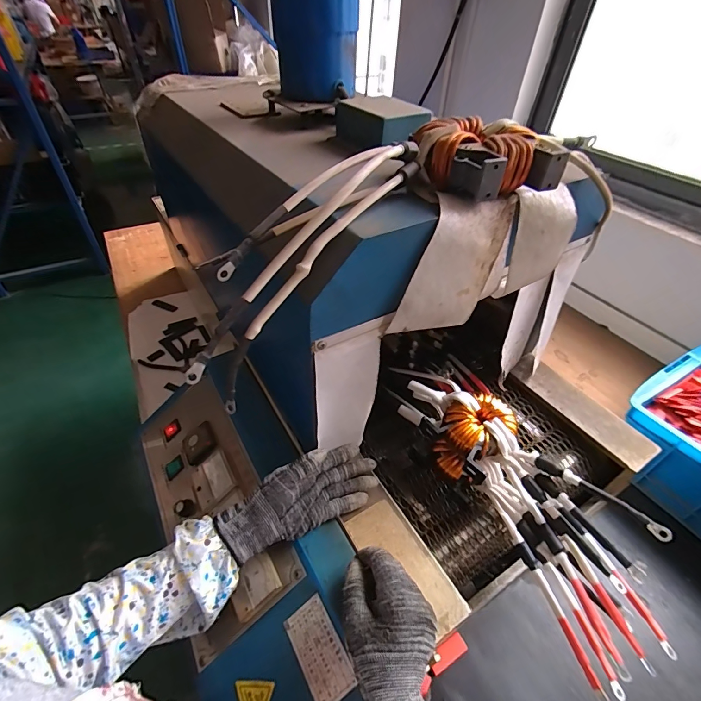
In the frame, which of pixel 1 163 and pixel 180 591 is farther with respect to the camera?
pixel 1 163

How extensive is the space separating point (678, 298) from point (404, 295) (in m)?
0.903

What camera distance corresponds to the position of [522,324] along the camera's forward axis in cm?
54.7

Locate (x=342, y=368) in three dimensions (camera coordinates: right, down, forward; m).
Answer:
(-0.008, 0.019, 0.385)

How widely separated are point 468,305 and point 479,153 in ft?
0.452

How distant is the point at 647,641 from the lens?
1.774ft

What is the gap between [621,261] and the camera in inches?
37.72

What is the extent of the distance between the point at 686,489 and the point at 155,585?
0.817 m

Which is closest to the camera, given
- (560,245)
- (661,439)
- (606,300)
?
(560,245)

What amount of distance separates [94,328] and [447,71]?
1891 millimetres

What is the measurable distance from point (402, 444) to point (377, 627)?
0.925ft

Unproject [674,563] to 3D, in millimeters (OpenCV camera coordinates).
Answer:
(546, 359, 626)

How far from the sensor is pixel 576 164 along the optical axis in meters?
0.417

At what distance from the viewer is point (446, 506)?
0.494 meters

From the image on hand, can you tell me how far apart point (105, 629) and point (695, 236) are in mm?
1245

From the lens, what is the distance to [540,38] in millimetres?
987

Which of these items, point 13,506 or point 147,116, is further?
point 13,506

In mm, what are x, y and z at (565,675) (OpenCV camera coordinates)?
(300, 454, 518)

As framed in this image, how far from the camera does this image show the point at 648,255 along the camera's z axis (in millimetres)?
912

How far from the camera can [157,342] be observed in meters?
0.968

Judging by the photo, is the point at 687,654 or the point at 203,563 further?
the point at 687,654

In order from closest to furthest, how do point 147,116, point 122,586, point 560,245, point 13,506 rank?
1. point 122,586
2. point 560,245
3. point 147,116
4. point 13,506

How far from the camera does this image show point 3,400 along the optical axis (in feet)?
5.377
